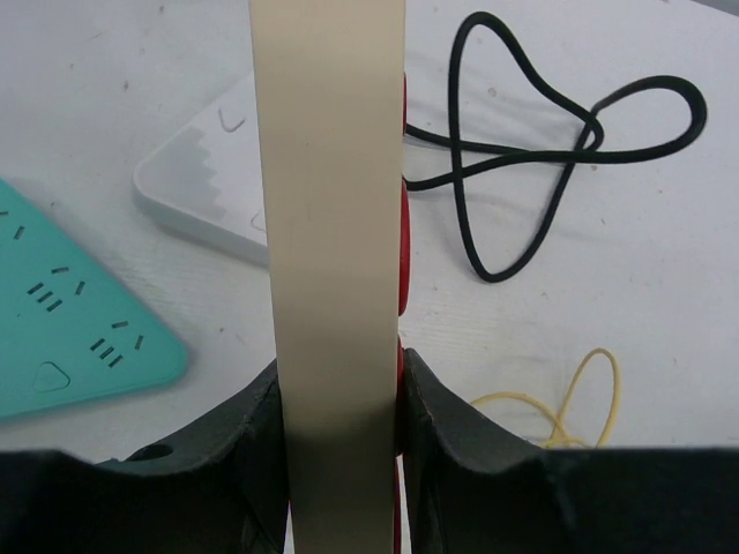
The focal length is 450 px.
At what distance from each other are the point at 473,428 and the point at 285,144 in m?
0.06

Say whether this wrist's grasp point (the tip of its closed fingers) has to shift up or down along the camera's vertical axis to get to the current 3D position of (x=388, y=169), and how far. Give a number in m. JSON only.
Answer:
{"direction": "up", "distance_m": 0.045}

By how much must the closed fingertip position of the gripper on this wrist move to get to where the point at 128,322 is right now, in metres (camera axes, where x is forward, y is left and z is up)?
(0.090, 0.124, 0.002)

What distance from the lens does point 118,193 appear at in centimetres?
27.6

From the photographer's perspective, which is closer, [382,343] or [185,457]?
[185,457]

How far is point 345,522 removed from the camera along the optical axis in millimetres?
116

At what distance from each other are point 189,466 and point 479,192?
0.32 m

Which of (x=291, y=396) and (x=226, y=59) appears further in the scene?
(x=226, y=59)

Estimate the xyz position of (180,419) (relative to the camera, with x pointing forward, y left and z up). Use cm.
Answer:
(26.5, 11.6, -8.2)

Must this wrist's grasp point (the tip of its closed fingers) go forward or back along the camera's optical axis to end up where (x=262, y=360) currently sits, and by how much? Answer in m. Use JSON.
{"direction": "forward", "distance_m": 0.135}

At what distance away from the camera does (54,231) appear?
0.781 ft

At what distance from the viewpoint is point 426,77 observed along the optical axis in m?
0.35

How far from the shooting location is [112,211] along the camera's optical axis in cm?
27.4

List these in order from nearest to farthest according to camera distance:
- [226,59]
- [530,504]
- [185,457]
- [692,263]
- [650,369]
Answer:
[530,504], [185,457], [226,59], [650,369], [692,263]

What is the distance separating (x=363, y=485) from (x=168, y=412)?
19.5 centimetres

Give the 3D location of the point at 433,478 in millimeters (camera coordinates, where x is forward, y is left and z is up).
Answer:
(74, -9, -33)

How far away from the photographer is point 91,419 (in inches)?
9.95

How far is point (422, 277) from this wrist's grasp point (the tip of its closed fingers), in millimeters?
179

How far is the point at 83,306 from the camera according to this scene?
0.761 ft

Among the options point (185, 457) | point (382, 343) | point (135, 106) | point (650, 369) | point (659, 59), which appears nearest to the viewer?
point (185, 457)

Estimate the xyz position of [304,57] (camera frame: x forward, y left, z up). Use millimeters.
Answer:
(77, 12, 38)

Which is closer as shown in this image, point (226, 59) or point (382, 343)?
point (382, 343)

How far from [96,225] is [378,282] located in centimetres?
24.8

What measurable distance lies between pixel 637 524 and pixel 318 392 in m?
0.08

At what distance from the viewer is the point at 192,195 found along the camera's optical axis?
24.4cm

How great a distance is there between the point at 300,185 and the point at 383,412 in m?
0.06

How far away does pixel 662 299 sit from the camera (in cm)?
37.6
